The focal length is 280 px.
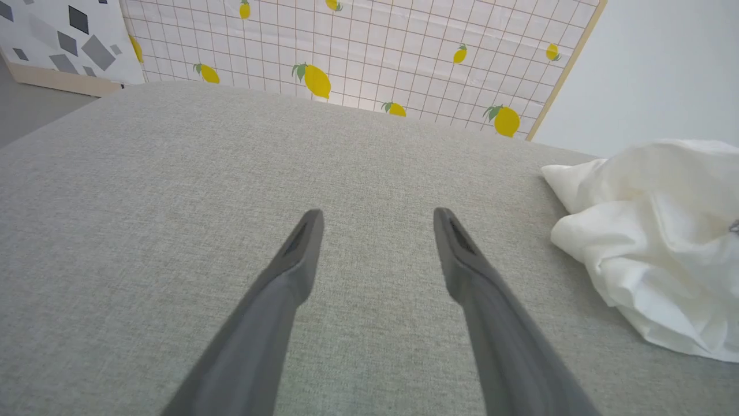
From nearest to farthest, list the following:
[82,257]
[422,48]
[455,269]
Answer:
1. [455,269]
2. [82,257]
3. [422,48]

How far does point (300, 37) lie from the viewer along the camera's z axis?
76.0 centimetres

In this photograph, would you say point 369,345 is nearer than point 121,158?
Yes

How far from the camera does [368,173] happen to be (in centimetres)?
24.6

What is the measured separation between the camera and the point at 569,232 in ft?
0.624

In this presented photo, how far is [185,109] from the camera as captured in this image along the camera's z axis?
29.9 centimetres

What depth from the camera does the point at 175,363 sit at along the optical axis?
12.2 cm

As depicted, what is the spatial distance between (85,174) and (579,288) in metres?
0.365

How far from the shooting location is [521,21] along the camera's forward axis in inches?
26.95

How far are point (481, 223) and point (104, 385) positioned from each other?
23.4 cm

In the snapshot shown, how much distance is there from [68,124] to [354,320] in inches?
13.02

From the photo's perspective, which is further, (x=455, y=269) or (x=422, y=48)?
(x=422, y=48)

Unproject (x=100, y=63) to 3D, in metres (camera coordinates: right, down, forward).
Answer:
(-0.843, -0.425, 0.845)

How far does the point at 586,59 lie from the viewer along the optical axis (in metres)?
0.866

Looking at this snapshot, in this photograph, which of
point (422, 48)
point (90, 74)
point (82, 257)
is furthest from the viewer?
point (90, 74)

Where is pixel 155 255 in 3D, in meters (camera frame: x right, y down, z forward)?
(-0.124, 0.033, 0.161)

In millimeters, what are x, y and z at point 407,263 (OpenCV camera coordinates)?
(25, 42, 180)

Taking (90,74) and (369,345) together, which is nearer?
(369,345)

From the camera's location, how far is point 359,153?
271 mm

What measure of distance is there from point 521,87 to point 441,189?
717mm

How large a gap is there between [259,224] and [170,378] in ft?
0.307

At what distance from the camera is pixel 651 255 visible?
0.506ft

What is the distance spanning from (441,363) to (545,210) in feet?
0.574
